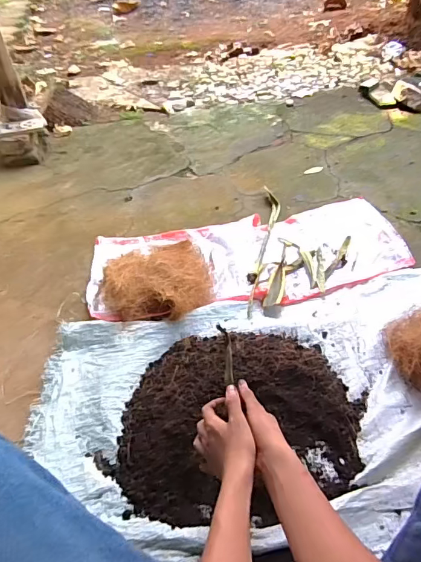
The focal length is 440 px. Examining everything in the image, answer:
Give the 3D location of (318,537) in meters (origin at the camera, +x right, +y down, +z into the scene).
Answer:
(0.112, 0.262, 0.456)

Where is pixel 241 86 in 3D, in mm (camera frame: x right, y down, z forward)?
(159, -967, 2108)

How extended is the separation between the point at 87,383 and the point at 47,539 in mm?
537

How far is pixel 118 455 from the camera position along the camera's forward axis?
0.778 meters

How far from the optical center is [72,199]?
4.678ft

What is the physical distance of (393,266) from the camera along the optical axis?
3.388ft

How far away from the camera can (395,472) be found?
71.7 cm

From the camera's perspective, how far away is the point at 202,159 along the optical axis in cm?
154.3

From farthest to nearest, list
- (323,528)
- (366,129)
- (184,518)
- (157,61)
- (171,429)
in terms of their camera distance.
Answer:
(157,61) → (366,129) → (171,429) → (184,518) → (323,528)

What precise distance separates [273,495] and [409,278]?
667 millimetres

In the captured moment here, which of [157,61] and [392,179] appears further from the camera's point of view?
[157,61]

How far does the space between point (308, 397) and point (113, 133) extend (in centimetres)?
136.8

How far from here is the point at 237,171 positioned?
145.9 cm

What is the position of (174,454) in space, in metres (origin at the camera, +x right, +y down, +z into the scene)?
(-0.054, 0.280, 0.744)

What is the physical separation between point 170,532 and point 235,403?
23.3cm

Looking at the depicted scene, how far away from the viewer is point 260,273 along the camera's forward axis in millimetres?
1042

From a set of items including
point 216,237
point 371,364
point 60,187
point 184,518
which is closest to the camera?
point 184,518

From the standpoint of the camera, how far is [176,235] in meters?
1.213

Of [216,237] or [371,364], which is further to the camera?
[216,237]

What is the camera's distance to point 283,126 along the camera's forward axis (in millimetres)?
1719

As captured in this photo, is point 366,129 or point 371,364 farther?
point 366,129

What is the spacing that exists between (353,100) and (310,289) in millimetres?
1277

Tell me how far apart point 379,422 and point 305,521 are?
35.0 centimetres
